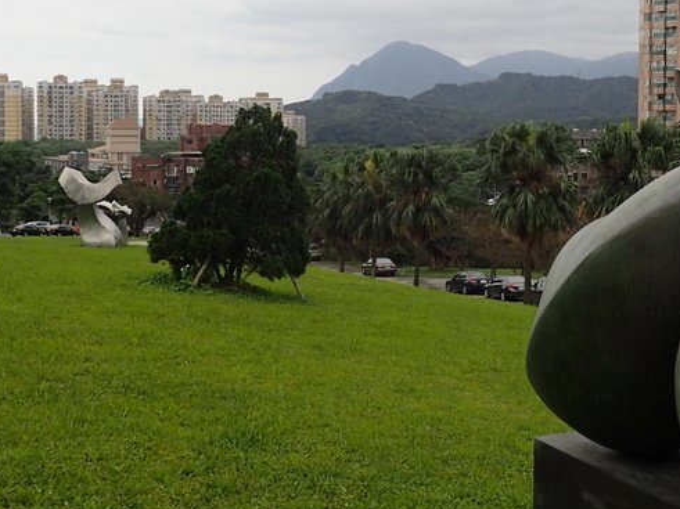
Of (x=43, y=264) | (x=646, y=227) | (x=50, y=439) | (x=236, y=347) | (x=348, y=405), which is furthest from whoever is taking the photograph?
(x=43, y=264)

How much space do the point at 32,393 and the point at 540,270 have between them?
125 feet

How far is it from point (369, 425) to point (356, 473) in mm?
1563

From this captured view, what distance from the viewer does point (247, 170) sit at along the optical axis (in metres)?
19.6

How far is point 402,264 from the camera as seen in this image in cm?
5418

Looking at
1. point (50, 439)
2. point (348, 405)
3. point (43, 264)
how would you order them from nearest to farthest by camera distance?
point (50, 439), point (348, 405), point (43, 264)

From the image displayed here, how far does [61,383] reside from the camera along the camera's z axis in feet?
36.8

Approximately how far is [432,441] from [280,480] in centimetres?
201

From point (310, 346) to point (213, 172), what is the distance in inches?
249

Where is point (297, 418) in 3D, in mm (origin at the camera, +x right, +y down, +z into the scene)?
(-448, 1822, 10494)

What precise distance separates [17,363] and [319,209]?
29.8 m

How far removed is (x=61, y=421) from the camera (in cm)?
984

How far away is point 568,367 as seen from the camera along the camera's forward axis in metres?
5.40

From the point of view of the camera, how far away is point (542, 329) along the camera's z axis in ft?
17.7

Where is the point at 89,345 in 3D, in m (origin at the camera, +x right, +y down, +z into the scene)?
(-3.43, 1.21, 13.21)

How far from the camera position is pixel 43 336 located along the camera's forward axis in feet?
44.3

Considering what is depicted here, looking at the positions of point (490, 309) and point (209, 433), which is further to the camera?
point (490, 309)

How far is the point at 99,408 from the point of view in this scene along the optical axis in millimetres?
10389

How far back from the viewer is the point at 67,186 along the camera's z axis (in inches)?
1178

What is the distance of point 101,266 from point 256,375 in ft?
38.0

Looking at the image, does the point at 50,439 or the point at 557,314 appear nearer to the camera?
the point at 557,314

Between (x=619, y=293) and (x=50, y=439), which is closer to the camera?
(x=619, y=293)

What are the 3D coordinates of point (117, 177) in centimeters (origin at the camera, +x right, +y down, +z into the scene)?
(-713, -257, 3002)
